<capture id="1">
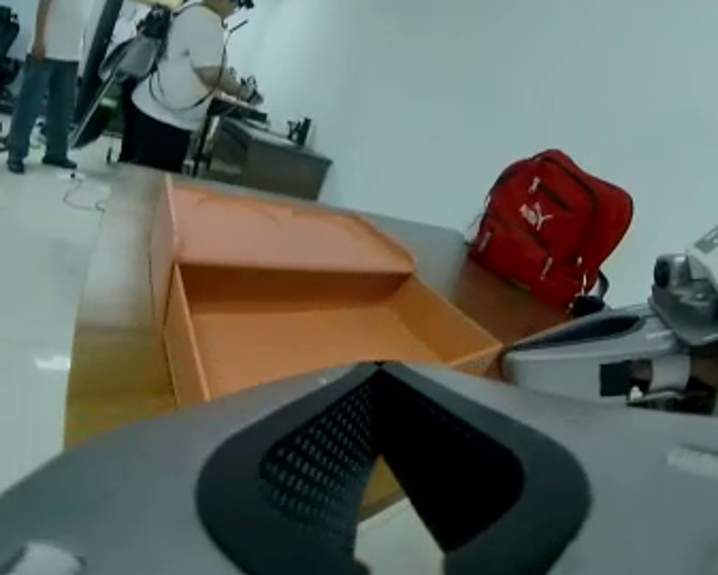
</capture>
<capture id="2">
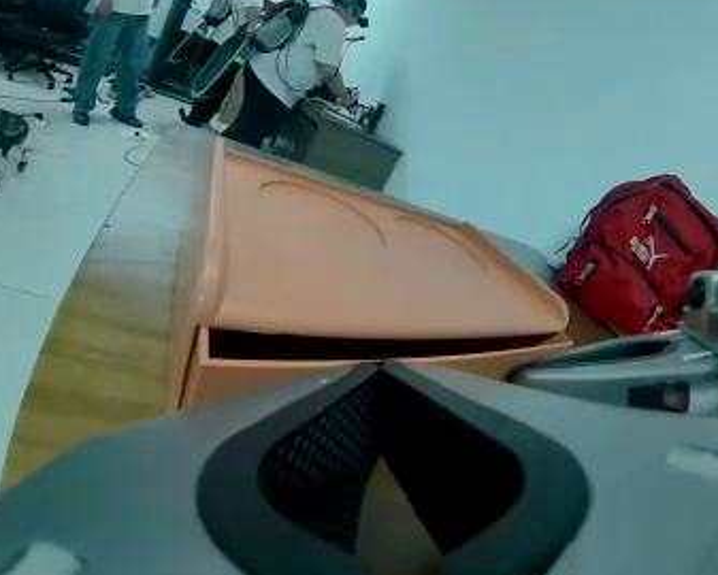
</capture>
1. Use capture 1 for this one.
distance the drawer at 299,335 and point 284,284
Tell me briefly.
About 4.6cm apart.
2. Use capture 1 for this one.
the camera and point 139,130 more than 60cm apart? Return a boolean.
true
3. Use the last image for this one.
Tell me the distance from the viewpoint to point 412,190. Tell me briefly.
144.2cm.
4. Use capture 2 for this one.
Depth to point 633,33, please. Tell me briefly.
It's roughly 59.6cm from the lens.
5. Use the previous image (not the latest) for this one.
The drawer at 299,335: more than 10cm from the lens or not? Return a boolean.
true
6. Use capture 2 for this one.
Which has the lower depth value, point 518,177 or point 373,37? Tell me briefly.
Pretty sure it's point 518,177.
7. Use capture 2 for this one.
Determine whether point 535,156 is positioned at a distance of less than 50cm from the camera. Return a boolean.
false
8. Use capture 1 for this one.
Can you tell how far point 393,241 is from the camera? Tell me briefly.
Close to 35.9cm.
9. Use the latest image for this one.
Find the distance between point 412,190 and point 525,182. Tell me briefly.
roughly 58.1cm
